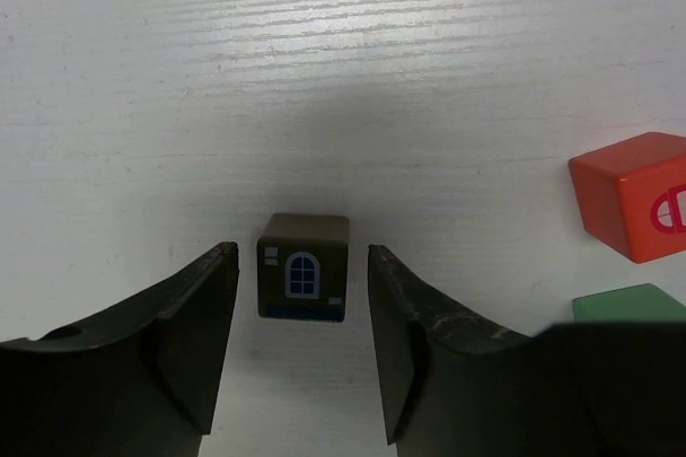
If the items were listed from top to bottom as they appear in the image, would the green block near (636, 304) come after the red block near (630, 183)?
yes
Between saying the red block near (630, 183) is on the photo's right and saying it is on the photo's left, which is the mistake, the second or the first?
the second
